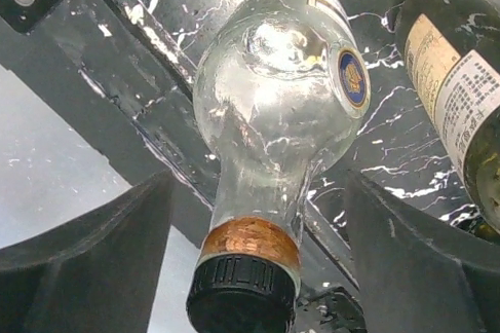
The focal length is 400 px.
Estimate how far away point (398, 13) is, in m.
0.297
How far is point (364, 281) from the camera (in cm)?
12.0
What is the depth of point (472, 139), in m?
0.155
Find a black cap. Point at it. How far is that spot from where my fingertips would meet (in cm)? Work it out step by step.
Where the fingertips would meet: at (258, 180), depth ~ 14.9 cm
Black cap: at (239, 302), depth ~ 9.8 cm
Forward = object depth - fingertip depth = 9.8 - 14.9 = -5.1 cm
Right of the fingertips ~ -0.4 cm
Down from the fingertips ~ 2.3 cm
Straight-line distance = sqrt(forward**2 + right**2 + down**2) = sqrt((-5.1)**2 + (-0.4)**2 + 2.3**2) = 5.6 cm
